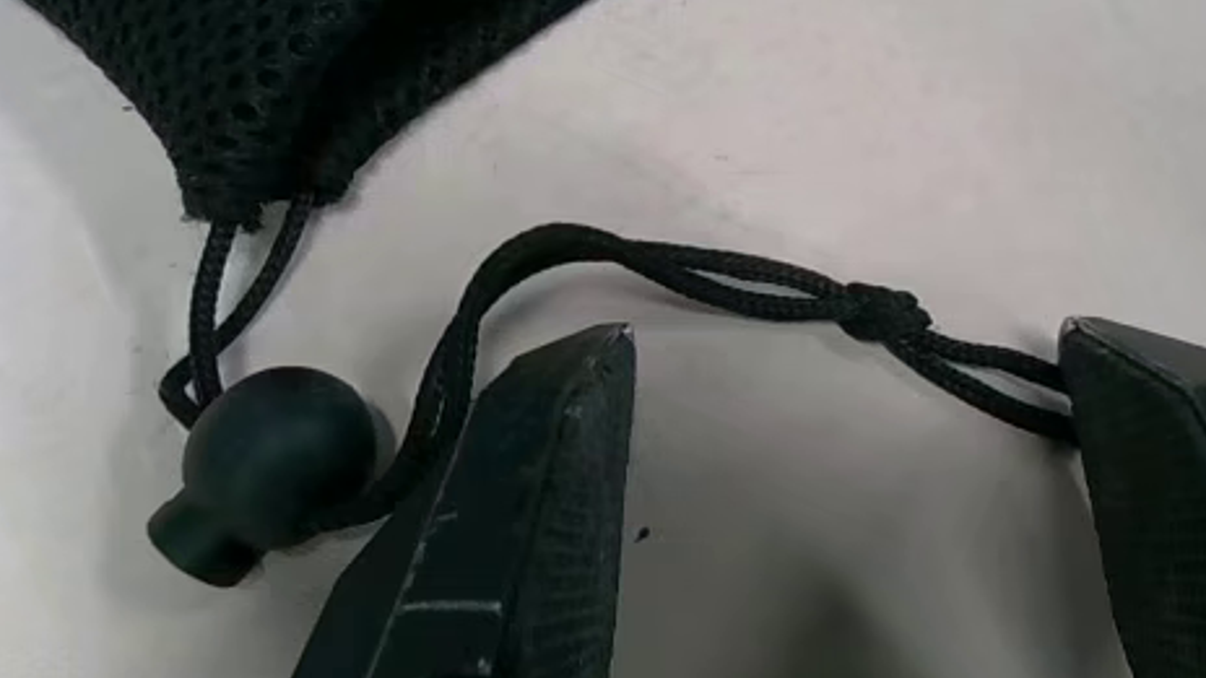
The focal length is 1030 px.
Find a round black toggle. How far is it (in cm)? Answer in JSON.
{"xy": [258, 468], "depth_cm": 8.8}
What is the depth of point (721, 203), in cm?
11.8
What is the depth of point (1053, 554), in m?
0.10
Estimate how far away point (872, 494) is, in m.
0.10
